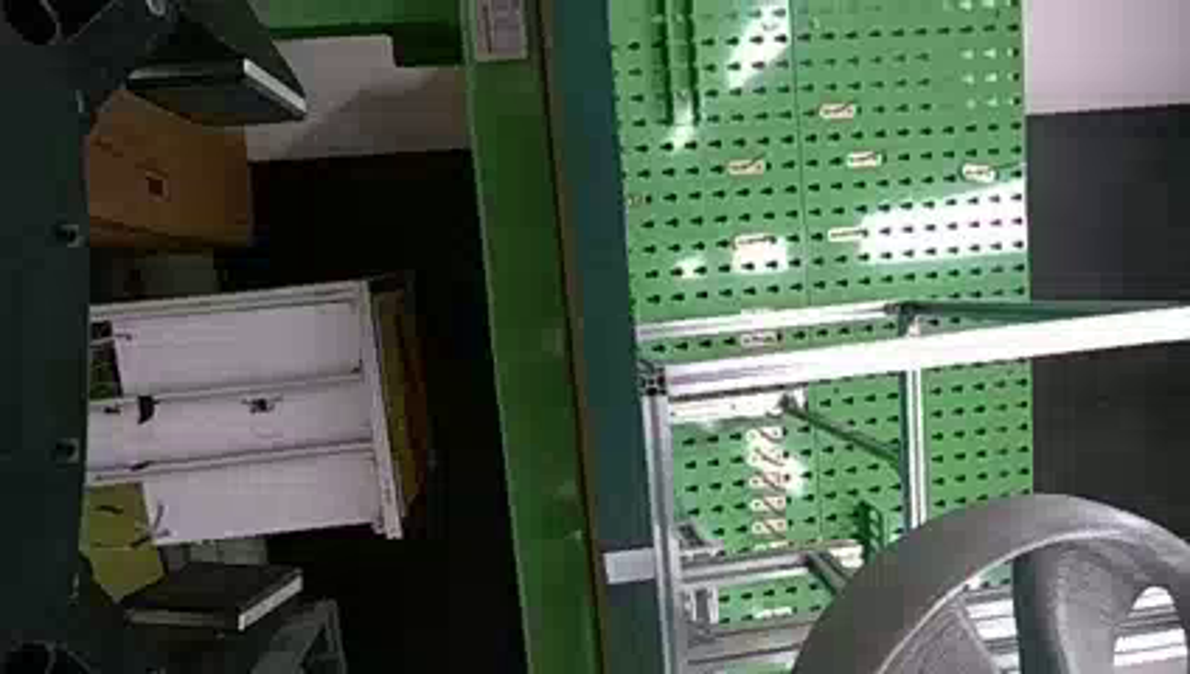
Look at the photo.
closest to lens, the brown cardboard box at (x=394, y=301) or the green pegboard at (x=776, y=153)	brown cardboard box
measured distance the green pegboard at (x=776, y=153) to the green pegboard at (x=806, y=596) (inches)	37
